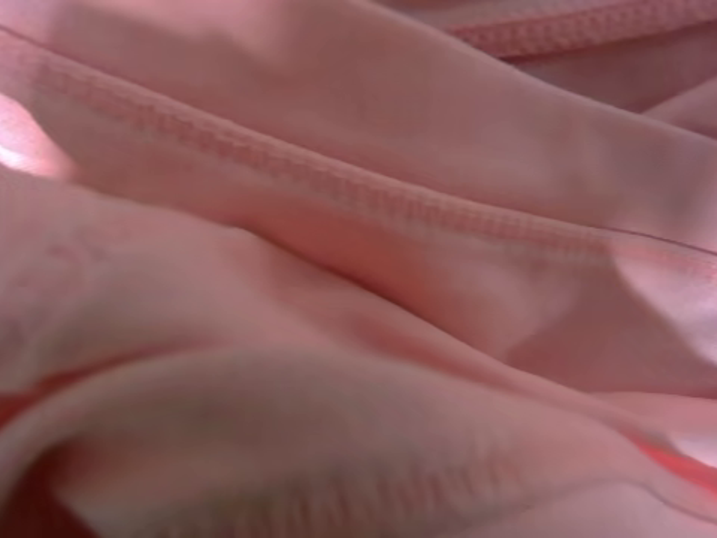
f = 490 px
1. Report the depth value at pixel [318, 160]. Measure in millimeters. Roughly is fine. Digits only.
80
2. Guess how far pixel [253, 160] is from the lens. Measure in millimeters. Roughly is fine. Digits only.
79
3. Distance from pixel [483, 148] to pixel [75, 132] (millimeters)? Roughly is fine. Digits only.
67
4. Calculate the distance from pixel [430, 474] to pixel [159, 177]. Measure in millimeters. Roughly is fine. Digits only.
61
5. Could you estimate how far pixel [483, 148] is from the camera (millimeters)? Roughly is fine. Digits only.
84
